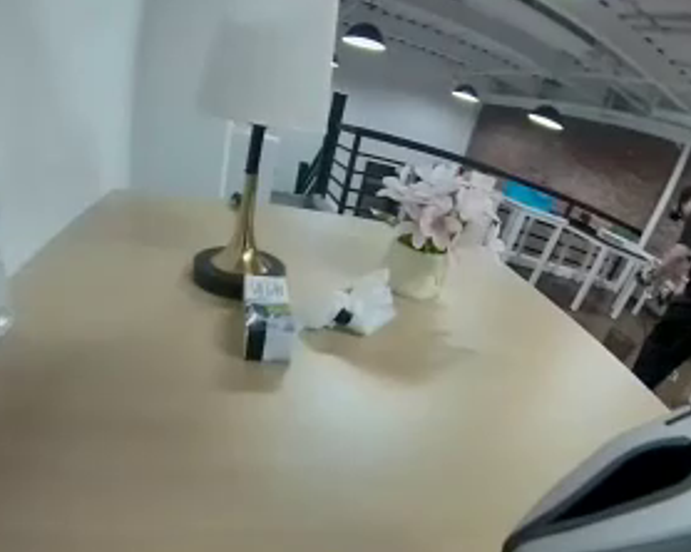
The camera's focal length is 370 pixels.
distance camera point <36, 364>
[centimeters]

~28 centimeters.

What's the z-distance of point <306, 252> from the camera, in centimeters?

~68 centimeters.

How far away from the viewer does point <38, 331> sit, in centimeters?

~32 centimeters.

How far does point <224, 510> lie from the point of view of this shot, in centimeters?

~20 centimeters.

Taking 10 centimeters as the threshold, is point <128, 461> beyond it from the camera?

Yes.

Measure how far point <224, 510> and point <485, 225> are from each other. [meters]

~0.51 meters.

